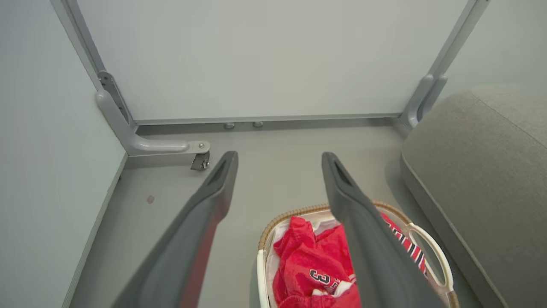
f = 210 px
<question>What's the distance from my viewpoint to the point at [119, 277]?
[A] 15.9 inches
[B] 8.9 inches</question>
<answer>[A]</answer>
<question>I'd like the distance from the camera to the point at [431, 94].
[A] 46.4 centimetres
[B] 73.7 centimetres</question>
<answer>[B]</answer>
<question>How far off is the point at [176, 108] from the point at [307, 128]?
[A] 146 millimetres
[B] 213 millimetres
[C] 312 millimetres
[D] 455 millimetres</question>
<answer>[D]</answer>
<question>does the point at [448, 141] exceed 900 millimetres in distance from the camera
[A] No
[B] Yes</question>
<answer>[A]</answer>
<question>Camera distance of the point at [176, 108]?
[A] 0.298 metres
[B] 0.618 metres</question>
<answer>[B]</answer>
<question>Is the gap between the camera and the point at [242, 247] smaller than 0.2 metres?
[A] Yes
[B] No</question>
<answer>[B]</answer>
